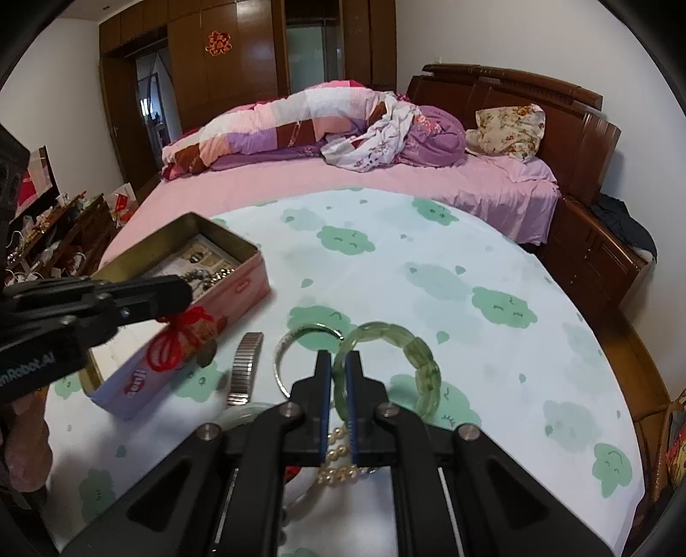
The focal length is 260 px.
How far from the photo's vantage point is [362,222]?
0.311 meters

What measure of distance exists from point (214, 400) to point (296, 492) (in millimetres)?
96

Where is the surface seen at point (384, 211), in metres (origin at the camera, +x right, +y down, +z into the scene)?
(0.064, -0.104, 0.323)

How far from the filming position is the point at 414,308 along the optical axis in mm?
219

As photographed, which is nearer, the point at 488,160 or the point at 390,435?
the point at 390,435

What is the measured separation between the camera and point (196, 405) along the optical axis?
0.539ft

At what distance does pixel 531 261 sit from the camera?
24.6 centimetres

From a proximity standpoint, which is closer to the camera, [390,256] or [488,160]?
[390,256]

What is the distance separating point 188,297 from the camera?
12.0cm

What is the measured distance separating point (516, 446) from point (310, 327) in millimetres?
186

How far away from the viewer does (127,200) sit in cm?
208.1

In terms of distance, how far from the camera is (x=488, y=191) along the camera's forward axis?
0.792 meters

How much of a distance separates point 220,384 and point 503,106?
1838 millimetres

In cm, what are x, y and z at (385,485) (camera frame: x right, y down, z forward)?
(3.0, 11.5, 12.4)

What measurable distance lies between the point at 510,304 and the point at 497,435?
12.7 cm

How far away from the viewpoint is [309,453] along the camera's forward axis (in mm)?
66

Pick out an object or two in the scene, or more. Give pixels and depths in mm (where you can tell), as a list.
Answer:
- translucent green jade bangle [414, 358]
- red knotted cord charm [178, 339]
- thin silver bangle [286, 351]
- steel stretch watchband [245, 369]: 183 mm

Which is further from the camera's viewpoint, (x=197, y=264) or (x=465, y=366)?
(x=197, y=264)
